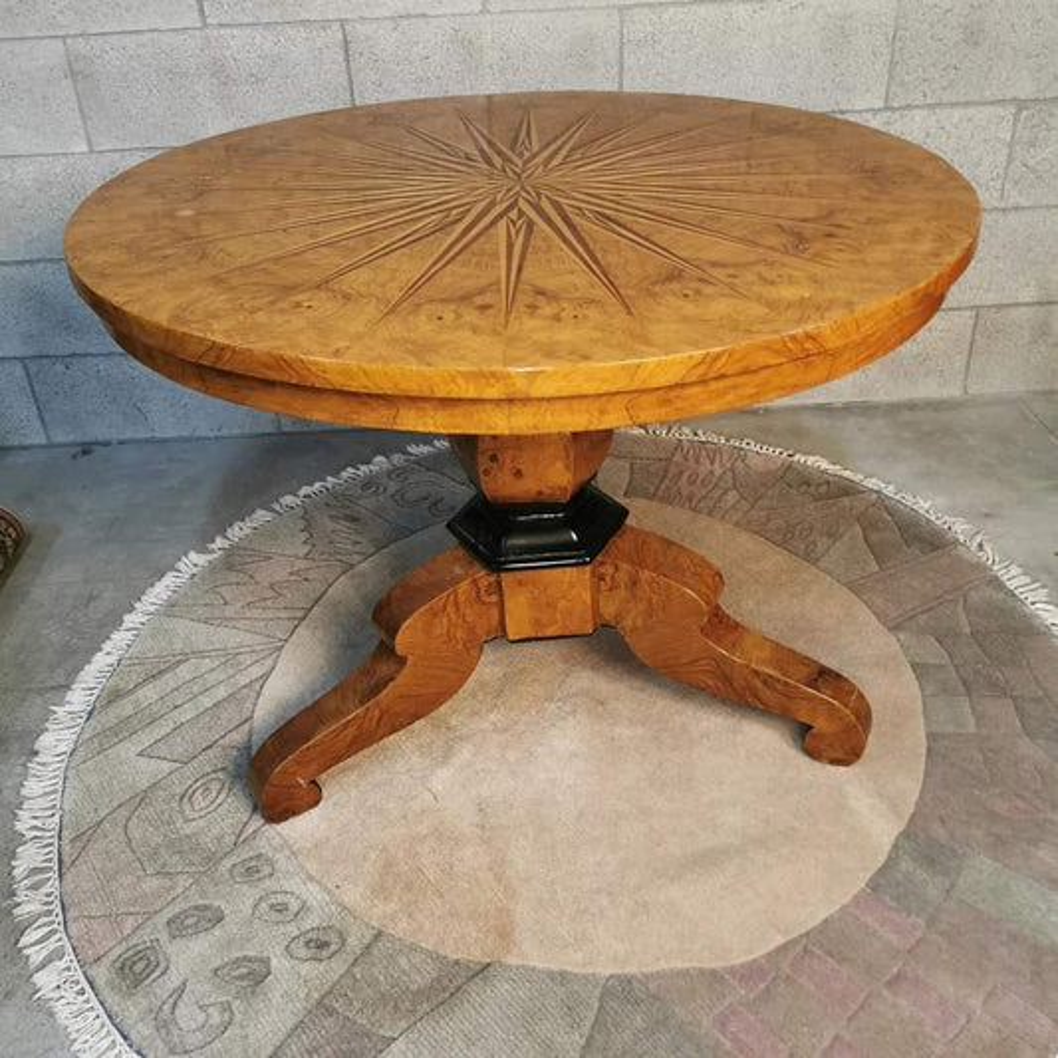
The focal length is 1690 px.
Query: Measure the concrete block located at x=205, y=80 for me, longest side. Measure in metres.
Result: 0.43
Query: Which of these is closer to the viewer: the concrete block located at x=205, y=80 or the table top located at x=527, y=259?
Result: table top
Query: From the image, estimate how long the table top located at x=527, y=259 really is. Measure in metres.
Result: 0.98
